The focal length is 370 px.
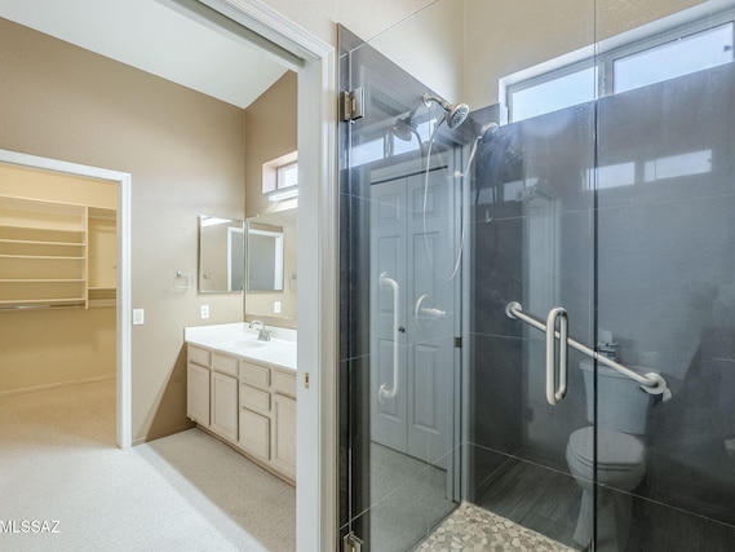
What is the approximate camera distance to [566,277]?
178 cm

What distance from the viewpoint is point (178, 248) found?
10.3 ft

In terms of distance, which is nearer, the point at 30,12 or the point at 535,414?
the point at 535,414

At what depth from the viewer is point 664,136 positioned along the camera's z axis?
1598 mm

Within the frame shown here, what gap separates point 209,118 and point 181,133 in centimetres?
32

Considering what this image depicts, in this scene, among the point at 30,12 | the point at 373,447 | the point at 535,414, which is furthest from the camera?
the point at 30,12

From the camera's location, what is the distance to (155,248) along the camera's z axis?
2.99 metres

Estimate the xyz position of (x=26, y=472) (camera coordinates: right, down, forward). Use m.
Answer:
(-2.27, 1.31, 2.38)

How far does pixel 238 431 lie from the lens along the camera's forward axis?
2639 mm

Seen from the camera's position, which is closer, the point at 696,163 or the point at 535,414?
the point at 696,163

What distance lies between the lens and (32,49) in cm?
243

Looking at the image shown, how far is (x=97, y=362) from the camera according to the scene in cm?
458

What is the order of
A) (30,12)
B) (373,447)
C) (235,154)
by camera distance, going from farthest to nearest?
1. (235,154)
2. (30,12)
3. (373,447)

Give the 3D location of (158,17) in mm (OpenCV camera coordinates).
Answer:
(-1397, -1721, 2410)

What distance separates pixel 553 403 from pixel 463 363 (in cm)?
52

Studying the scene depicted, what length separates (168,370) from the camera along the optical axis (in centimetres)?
306

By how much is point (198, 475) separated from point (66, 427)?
1.66m

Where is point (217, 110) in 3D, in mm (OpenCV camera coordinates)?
(-1394, -1533, 3365)

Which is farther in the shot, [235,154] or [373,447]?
[235,154]

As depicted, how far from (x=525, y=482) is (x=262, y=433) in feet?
5.25

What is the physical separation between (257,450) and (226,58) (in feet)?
9.77

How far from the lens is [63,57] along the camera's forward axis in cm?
256

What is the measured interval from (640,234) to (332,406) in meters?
1.54
